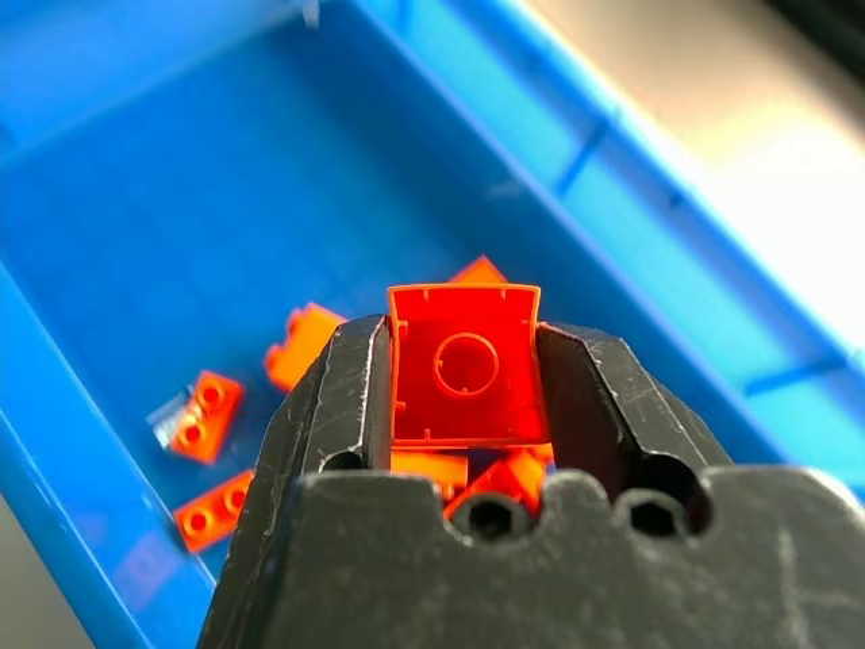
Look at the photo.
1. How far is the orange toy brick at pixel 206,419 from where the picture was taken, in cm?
About 19 cm
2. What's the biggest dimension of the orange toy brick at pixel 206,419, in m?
About 0.03 m
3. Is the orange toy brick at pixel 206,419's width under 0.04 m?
Yes
